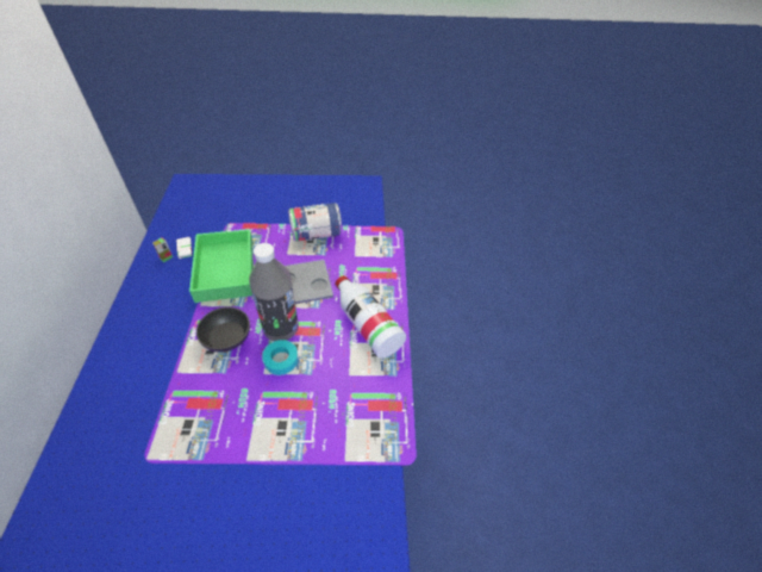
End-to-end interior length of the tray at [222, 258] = 0.159 m
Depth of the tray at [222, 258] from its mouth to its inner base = 0.032 m
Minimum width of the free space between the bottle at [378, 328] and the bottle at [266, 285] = 0.084 m
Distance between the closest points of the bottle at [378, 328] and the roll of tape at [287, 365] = 0.113 m
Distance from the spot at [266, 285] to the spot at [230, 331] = 0.171 m
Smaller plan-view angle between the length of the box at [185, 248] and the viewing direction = 22°
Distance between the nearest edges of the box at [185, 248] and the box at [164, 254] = 0.013 m
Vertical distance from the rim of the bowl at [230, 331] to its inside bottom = 0.026 m
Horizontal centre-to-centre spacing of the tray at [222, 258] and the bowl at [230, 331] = 0.181 m
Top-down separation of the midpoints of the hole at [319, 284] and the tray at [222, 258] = 0.209 m
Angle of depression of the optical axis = 48°
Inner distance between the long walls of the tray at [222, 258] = 0.107 m
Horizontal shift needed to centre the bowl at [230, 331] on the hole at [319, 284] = 0.208 m
